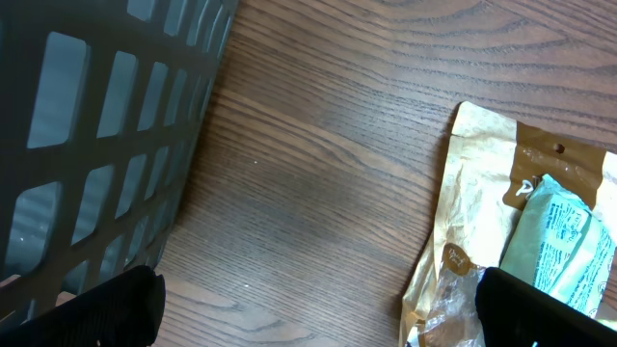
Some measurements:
(1) How much farther forward along the gripper's pointing direction is the teal packet at [560, 251] than the fingertips (m)?
Solution: 0.082
(2) To get my fingers lined up with the teal packet at [560, 251], which way and how far do I move sideways (m)? Count right as positive.
Solution: 0.157
